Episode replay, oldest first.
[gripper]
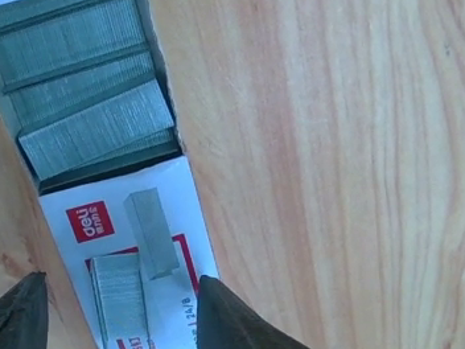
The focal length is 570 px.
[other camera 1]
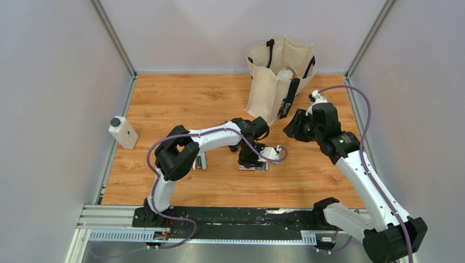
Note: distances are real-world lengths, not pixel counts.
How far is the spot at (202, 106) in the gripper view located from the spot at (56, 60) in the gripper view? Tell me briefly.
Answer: Best guess: 0.039 meters.
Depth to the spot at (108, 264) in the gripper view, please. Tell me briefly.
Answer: About 0.144 meters from the camera.
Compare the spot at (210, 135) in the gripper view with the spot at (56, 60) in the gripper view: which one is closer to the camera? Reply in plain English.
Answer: The spot at (56, 60) in the gripper view, by the look of it.
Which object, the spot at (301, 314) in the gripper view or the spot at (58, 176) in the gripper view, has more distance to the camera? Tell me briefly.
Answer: The spot at (301, 314) in the gripper view, I'd say.
